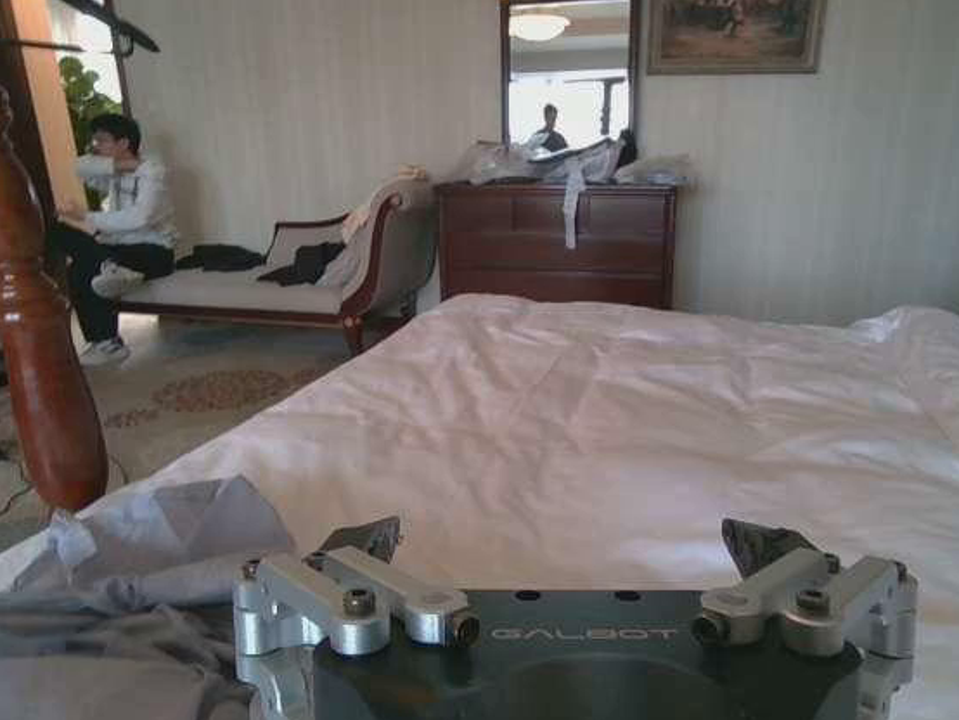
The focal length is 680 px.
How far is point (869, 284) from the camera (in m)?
3.454
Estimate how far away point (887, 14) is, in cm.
309.2
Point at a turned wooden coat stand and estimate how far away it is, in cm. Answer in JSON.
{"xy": [30, 319], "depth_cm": 87.2}
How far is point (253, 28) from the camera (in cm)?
383.0
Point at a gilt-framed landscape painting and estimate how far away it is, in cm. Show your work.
Position in the image: (731, 14)
Opposite edges: (651, 14), (823, 14)
Size in pixels = 823 − 651 = 172 px
Physical size ≈ 79.6 cm
Depth = focal length × physical size ÷ size in pixels = 680 × 79.6 ÷ 172 = 314.7 cm
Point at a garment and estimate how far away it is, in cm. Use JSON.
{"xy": [139, 215], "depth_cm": 363.6}
